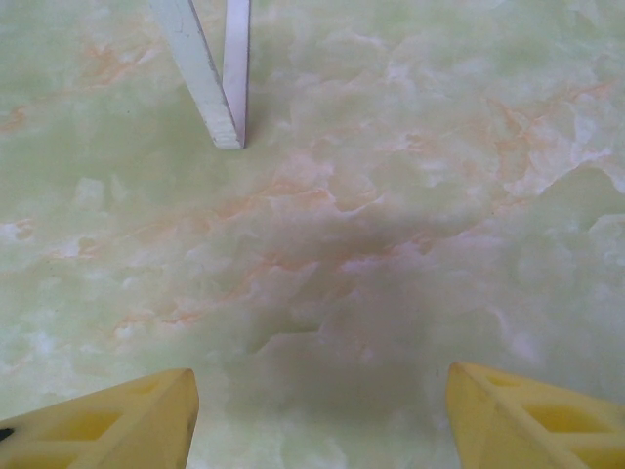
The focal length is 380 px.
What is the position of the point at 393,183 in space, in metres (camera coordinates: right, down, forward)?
(0.036, -0.024, 0.175)

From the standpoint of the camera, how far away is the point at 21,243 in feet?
0.539

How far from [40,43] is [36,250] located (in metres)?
0.112

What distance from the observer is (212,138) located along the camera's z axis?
166mm

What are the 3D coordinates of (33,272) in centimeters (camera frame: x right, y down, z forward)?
(-12.0, 1.6, 16.1)

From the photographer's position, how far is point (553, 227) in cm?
17.0

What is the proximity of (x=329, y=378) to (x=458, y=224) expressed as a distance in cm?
8.7

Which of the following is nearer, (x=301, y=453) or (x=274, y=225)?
(x=301, y=453)

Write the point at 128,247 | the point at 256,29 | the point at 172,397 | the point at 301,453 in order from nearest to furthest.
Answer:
1. the point at 172,397
2. the point at 301,453
3. the point at 128,247
4. the point at 256,29

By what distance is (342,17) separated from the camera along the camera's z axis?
0.202 meters

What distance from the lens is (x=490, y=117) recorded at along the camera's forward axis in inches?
7.29

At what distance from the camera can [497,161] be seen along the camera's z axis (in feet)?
0.585

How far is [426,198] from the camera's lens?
0.173m

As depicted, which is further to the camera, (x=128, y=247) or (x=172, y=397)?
(x=128, y=247)

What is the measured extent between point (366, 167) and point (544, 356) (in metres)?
0.109

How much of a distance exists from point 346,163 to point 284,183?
0.099 feet

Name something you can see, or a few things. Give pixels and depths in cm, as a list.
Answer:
- white shelf leg [209,68]: 12.3 cm

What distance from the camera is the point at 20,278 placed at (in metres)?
0.160
